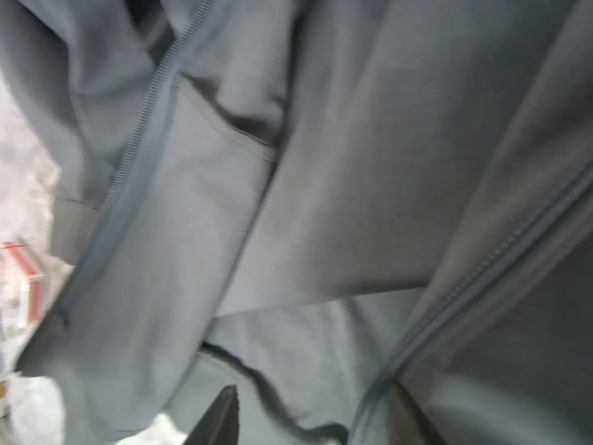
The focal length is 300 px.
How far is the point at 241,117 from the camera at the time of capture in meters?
0.150

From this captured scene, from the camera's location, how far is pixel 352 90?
122 millimetres

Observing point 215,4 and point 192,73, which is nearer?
point 215,4

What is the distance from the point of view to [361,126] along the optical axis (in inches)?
4.56

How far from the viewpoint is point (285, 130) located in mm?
142

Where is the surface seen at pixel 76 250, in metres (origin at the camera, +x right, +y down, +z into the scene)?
(-0.184, 0.022, 0.268)

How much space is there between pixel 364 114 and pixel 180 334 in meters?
0.151

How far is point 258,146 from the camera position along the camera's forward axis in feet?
0.478

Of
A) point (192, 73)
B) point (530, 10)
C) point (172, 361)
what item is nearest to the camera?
point (530, 10)

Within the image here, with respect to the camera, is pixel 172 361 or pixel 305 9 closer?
pixel 305 9

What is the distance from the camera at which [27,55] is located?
0.257 meters

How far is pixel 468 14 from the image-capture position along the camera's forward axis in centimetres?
9.6

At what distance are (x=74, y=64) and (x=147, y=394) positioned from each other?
0.609ft

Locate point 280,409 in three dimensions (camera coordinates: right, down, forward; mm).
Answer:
(-8, 96, 166)

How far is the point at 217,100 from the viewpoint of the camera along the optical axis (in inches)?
6.18

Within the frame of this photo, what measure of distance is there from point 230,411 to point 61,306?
0.688 ft

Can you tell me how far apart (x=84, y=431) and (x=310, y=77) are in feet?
0.842

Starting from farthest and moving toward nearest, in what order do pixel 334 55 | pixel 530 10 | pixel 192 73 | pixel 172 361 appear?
pixel 172 361 > pixel 192 73 > pixel 334 55 > pixel 530 10

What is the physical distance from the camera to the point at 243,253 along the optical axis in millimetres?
159

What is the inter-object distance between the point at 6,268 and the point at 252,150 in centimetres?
39.4

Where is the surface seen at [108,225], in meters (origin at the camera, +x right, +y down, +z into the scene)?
(-0.120, 0.002, 0.204)

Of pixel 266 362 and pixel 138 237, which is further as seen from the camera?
pixel 138 237

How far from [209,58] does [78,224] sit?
19.2 centimetres
